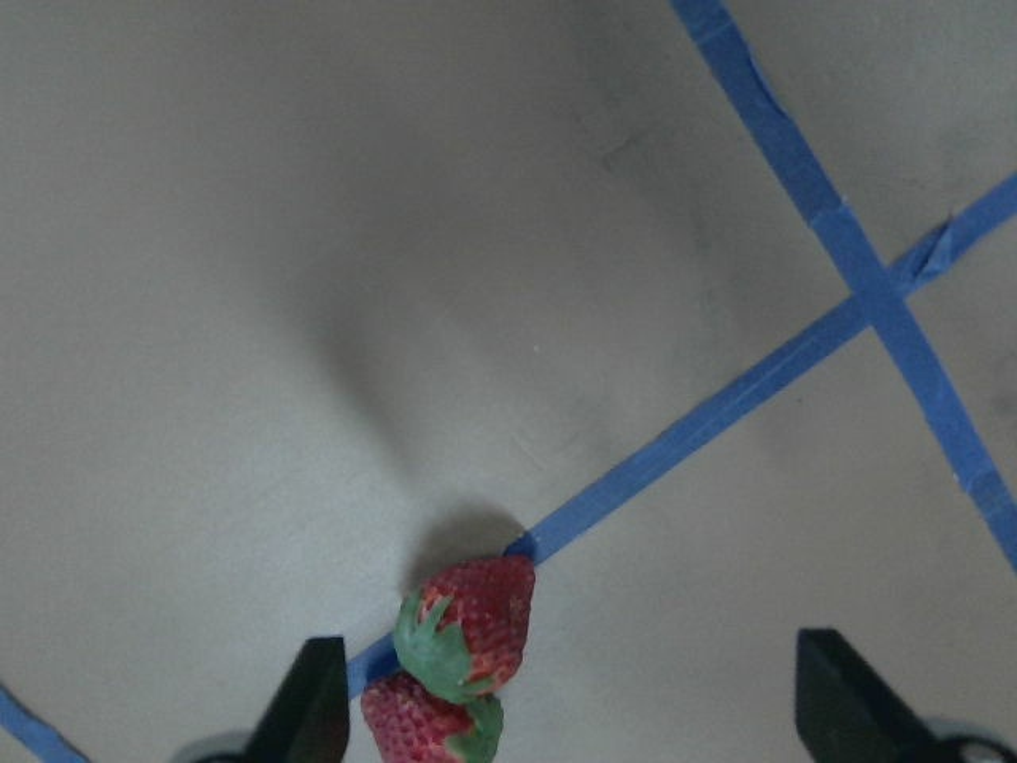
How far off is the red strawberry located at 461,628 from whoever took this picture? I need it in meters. It's about 0.168 meters away.
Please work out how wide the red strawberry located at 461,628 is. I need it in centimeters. 3.1 centimeters wide.
